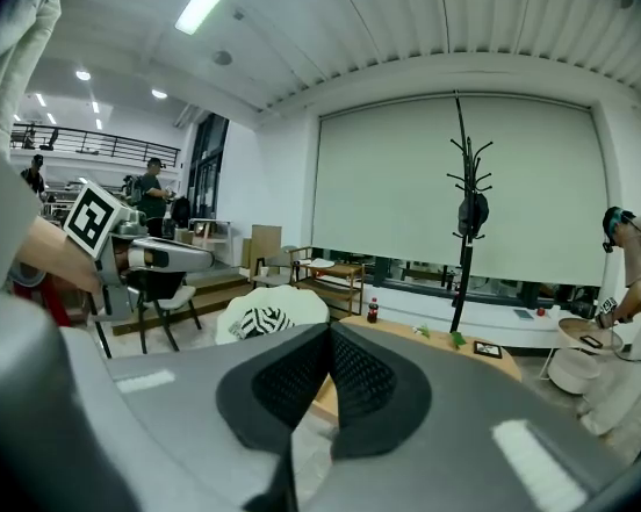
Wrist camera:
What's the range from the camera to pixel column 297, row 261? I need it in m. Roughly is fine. I'd estimate 1.6 m.
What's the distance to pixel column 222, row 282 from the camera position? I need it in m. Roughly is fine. Its depth is about 2.1 m.
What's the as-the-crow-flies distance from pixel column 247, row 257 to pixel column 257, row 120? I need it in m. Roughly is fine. 2.1 m or so.
